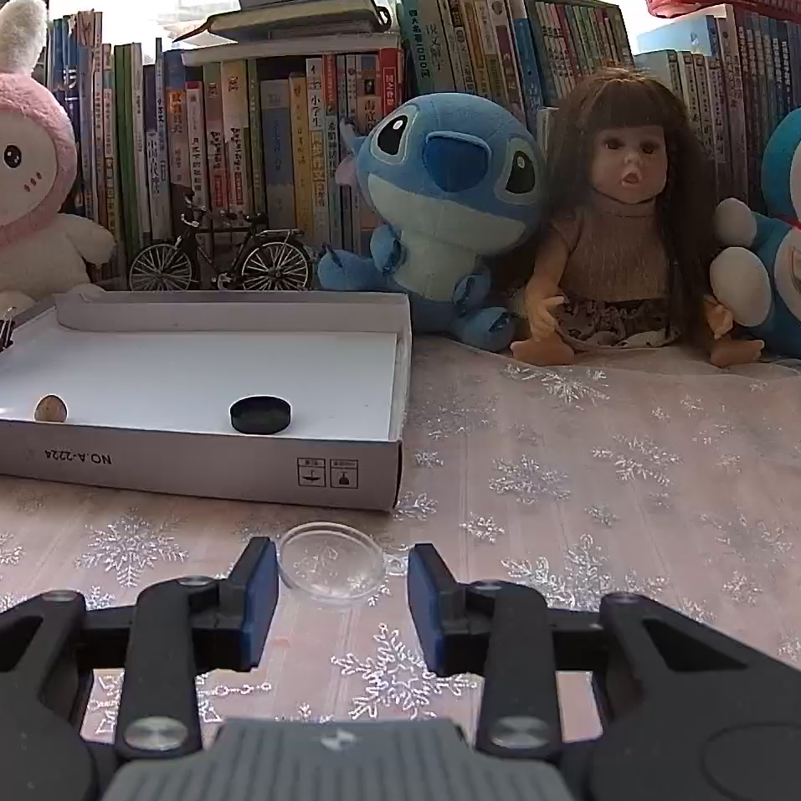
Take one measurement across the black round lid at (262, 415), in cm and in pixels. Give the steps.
Actual span: about 3.3 cm
Opposite edges: (230, 415), (290, 415)
Span in the image = 290 - 230 = 60 px
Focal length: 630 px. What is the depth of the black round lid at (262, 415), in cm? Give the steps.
Distance from the camera = focal length * actual span / span in the image = 630 * 3.3 / 60 = 34.6 cm
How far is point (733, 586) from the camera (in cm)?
21.7
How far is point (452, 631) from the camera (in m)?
0.092
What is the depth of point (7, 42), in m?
0.405
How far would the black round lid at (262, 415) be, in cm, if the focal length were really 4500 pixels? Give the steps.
Distance from the camera = focal length * actual span / span in the image = 4500 * 3.3 / 60 = 247.5 cm
